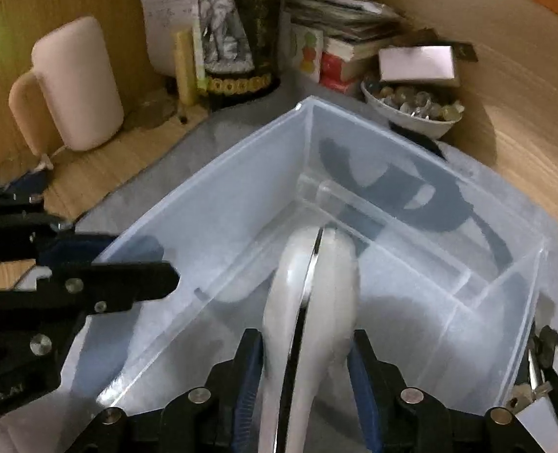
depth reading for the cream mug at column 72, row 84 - 23.1cm
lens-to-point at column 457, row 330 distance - 16.1cm
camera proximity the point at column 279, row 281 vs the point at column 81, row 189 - the point at column 279, row 281
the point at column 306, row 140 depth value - 19.4cm
